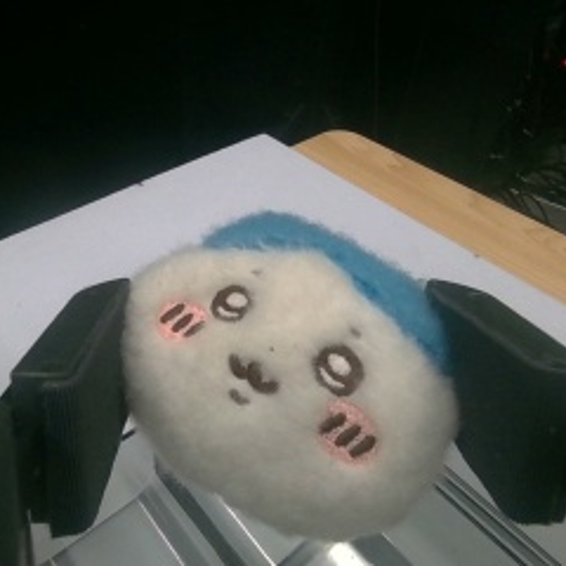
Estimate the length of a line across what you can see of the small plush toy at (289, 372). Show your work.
Actual span ≈ 5.4 cm
Edges: (131, 293), (443, 449)
Apparent span = √((443 − 131)² + (449 − 293)²) = 349 px
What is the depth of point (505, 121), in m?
1.456
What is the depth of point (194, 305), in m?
0.081
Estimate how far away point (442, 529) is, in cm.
17.6
